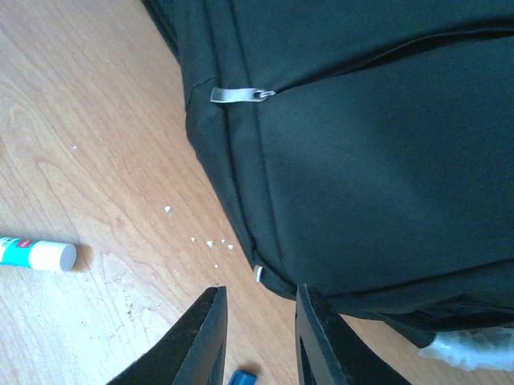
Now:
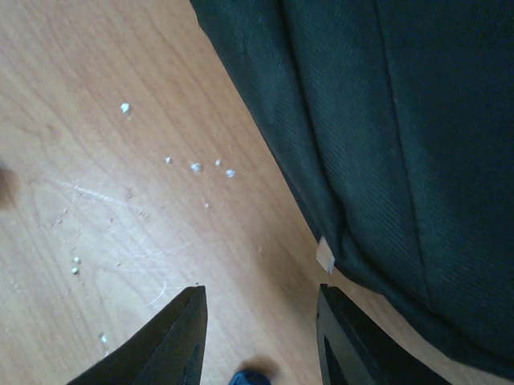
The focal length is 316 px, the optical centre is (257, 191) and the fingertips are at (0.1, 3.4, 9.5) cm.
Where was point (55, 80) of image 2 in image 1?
[123, 191]
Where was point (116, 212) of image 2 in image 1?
[158, 272]
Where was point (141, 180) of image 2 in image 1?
[176, 251]
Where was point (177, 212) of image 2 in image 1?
[198, 271]
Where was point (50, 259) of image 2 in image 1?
[111, 304]
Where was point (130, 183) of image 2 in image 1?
[168, 253]
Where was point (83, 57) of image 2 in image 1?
[143, 179]
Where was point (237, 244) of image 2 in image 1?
[234, 288]
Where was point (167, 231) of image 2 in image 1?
[192, 282]
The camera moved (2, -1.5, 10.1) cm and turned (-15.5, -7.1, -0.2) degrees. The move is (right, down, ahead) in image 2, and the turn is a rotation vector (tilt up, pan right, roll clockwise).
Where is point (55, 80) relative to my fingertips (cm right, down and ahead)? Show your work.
In image 1: (123, 191)
Lens distortion: small
Without the rotation = (123, 191) rotated by (15.5, 7.1, 0.2) degrees = (163, 105)
Shift in x = 163 - 55 = 108 px
Pixels from centre = 163 - 257 = -94 px
Depth = (focal length * move right - pixels from centre * move ahead) / shift = (316 * 2 - (-94) * 10.1) / 108 = (632 - (-949.4)) / 108 = 1581.4 / 108 = 14.6 cm
Right of the camera: about -9.5 cm
Down from the camera: about -5.2 cm
Offset = (right, down, depth) - fingertips = (-9.5, -5.2, 14.6) - (0.1, 3.4, 9.5) = (-9.6, -8.6, 5.1) cm
If I closed now, would that point be between the fingertips? no
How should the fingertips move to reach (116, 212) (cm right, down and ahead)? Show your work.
In image 1: (158, 272)
Lens distortion: small
Without the rotation = (158, 272) rotated by (15.5, 7.1, 0.2) degrees = (202, 183)
Shift in x = 202 - 116 = 86 px
Pixels from centre = 202 - 257 = -55 px
Depth = (focal length * move right - pixels from centre * move ahead) / shift = (316 * 2 - (-55) * 10.1) / 86 = (632 - (-555.5)) / 86 = 1187.5 / 86 = 13.8 cm
Right of the camera = (x - centre x) * depth / focal length = (116 - 257) * 13.8 / 316 = -6.2 cm
Down from the camera = (y - centre y) * depth / focal length = (212 - 191) * 13.8 / 316 = 0.9 cm
Offset = (right, down, depth) - fingertips = (-6.2, 0.9, 13.8) - (0.1, 3.4, 9.5) = (-6.3, -2.5, 4.3) cm
If I closed now, would that point be between the fingertips? no
